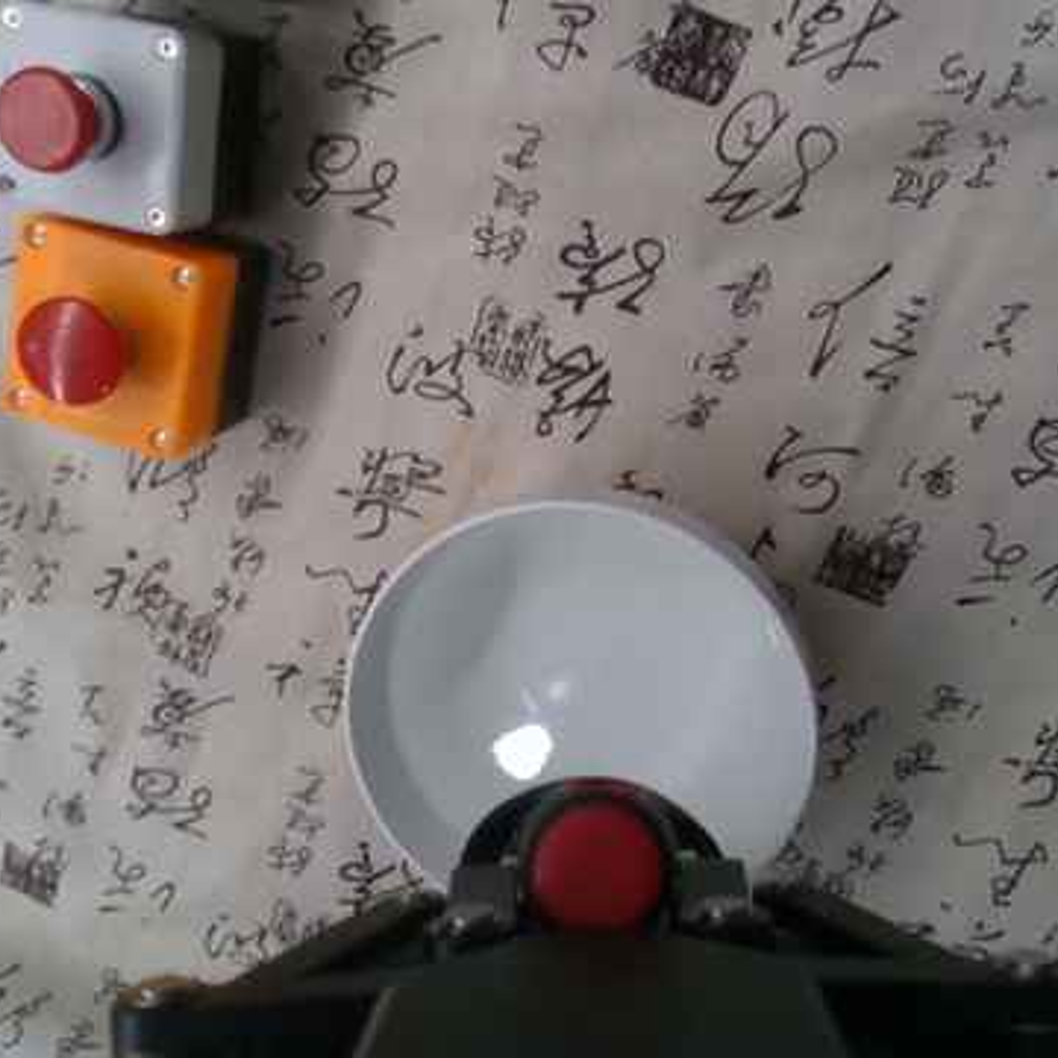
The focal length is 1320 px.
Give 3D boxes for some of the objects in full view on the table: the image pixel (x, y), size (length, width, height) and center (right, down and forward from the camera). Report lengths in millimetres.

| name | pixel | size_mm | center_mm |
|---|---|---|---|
| orange emergency stop button | [121, 339] | [82, 79, 79] | [-154, -79, 536] |

